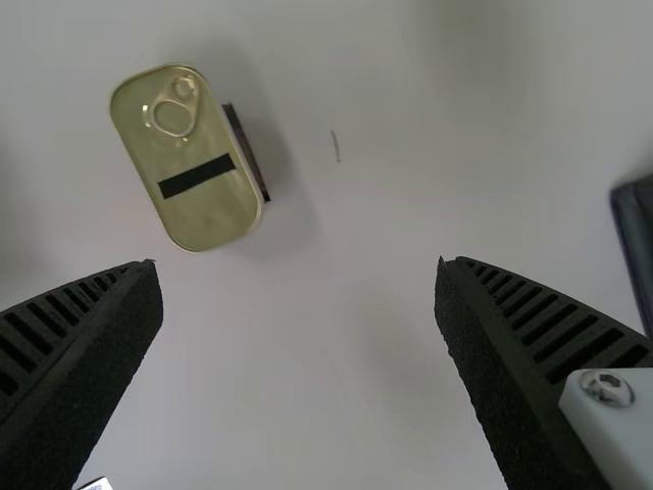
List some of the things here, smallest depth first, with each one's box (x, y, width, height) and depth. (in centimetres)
- small white object: [559, 369, 94, 121]; 5.3 cm
- gold sardine tin: [109, 64, 153, 188]; 22.0 cm
- black rectangular object: [158, 153, 78, 46]; 22.1 cm
- black rectangular object: [221, 103, 49, 99]; 26.6 cm

